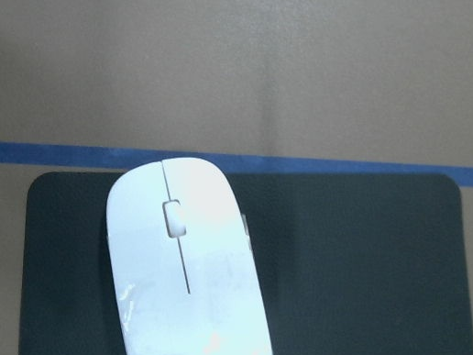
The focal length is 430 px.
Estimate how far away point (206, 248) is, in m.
0.17
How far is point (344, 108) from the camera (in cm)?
20.8
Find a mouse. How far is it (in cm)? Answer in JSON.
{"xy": [189, 295], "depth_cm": 16.5}
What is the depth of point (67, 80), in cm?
20.0
